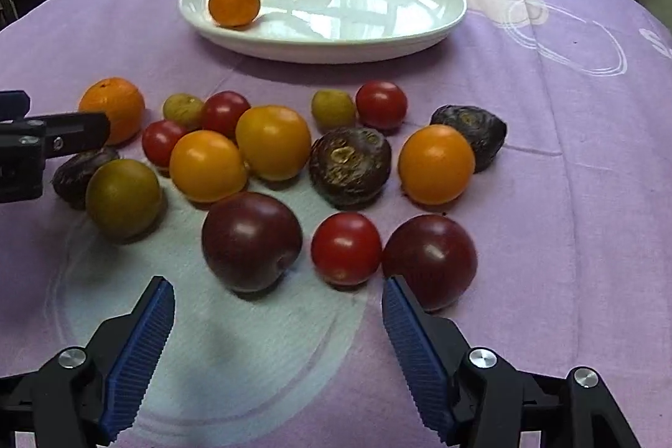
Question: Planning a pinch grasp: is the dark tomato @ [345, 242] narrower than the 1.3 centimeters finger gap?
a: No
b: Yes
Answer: a

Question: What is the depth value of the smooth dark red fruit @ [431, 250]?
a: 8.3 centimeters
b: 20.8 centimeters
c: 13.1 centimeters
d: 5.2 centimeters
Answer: c

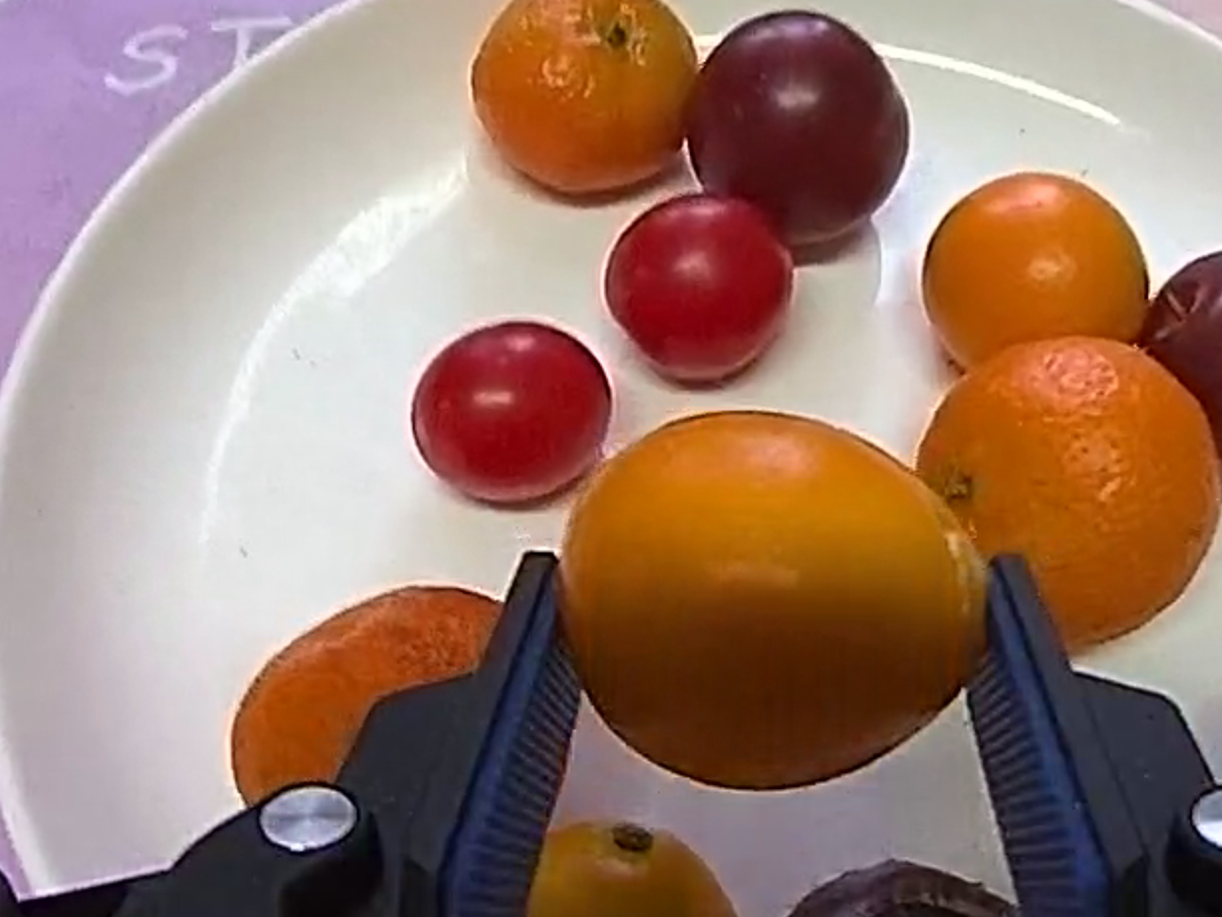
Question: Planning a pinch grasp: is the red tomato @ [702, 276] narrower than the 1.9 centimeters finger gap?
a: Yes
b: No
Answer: b

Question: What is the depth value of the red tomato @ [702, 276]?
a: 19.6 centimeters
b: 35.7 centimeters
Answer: a

